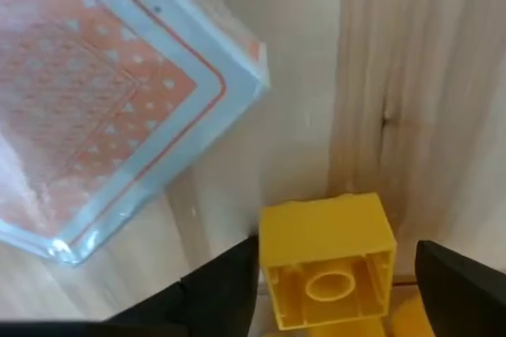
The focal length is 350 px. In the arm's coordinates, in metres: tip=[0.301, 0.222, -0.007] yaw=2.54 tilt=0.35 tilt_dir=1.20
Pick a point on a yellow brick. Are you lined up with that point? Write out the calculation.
Yellow brick: at (327, 266)
Where the gripper would land: (338, 254)
Error right in the picture: about -0.005 m
Error up in the picture: about 0.013 m (measured parallel to the ground, though from here the point appears below the landing spot)
Picture right, in the arm's axes = (cos(yaw), sin(yaw)) = (cos(2.54), sin(2.54)) = (-0.824, 0.566)
Picture up, in the arm's axes = (-sin(yaw), cos(yaw)) = (-0.566, -0.824)
Move = error right * picture right + error up * picture up = -0.005 * (-0.824, 0.566) + 0.013 * (-0.566, -0.824) = (-0.003, -0.014) m
New position = tip + move = (0.301, 0.222) + (-0.003, -0.014) = (0.298, 0.208) m
Distance to move = sqrt((-0.003)^2 + (-0.014)^2) = 0.014 m
Lined up (within 0.02 m)? 0.014 < 0.02, so yes
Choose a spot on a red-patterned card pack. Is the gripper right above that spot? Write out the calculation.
Red-patterned card pack: at (81, 107)
Where the gripper would land: (338, 254)
Error right in the picture: about -0.049 m
Error up in the picture: about 0.059 m
Picture right, in the arm's axes = (cos(yaw), sin(yaw)) = (cos(2.54), sin(2.54)) = (-0.824, 0.566)
Picture up, in the arm's axes = (-sin(yaw), cos(yaw)) = (-0.566, -0.824)
Move = error right * picture right + error up * picture up = -0.049 * (-0.824, 0.566) + 0.059 * (-0.566, -0.824) = (0.007, -0.076) m
New position = tip + move = (0.301, 0.222) + (0.007, -0.076) = (0.308, 0.146) m
Distance to move = sqrt(0.007^2 + (-0.076)^2) = 0.076 m
Lined up (within 0.02 m)? 0.076 >= 0.02, so no
